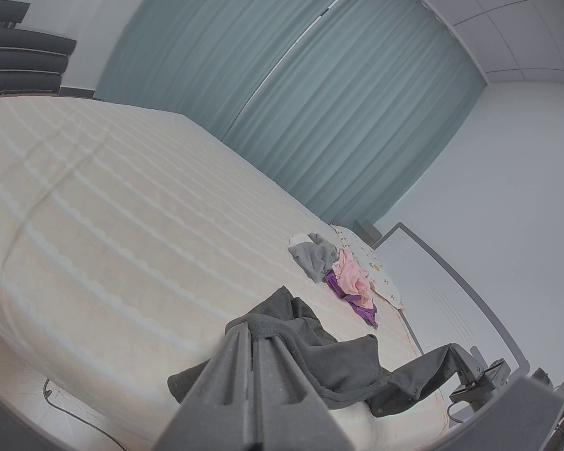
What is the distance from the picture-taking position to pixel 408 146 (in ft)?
5.450

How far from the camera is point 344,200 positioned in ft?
6.180

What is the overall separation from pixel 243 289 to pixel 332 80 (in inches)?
70.66

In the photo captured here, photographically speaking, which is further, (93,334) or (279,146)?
(279,146)

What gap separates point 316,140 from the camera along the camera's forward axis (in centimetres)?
164.7

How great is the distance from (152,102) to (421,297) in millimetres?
2694

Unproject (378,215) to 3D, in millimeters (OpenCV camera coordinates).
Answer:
(1014, -103, 1958)

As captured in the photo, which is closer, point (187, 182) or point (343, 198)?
point (187, 182)

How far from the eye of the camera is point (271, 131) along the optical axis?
160.6 centimetres

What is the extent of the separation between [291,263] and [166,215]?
39.6 centimetres

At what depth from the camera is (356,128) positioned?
63.09 inches

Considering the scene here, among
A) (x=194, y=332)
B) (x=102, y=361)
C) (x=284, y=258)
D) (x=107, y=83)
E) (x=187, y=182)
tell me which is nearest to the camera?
(x=102, y=361)

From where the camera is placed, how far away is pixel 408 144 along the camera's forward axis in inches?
65.06

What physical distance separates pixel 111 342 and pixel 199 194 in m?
0.447

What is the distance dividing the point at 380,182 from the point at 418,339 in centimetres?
139.4

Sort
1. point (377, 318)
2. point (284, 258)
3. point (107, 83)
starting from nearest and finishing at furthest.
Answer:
point (284, 258) < point (377, 318) < point (107, 83)

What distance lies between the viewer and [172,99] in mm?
1434

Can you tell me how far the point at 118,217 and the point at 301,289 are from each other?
47.3cm

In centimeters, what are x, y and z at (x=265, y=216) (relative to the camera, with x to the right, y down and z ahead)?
(-6.3, -3.4, 76.0)

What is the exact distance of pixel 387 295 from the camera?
3.613ft

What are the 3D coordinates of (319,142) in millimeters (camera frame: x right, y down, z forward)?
(341, -728, 1653)

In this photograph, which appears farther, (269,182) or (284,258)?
(269,182)

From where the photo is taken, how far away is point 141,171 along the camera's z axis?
40.3 centimetres
